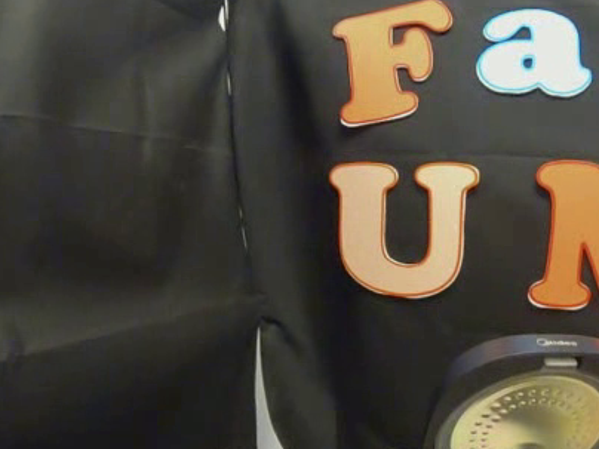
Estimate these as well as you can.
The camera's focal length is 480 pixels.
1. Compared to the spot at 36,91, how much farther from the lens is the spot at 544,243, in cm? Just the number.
14.6
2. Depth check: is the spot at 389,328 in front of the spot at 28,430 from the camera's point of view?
No.
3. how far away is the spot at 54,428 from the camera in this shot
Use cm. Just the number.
59.5
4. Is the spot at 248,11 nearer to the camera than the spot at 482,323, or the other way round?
spot at 482,323
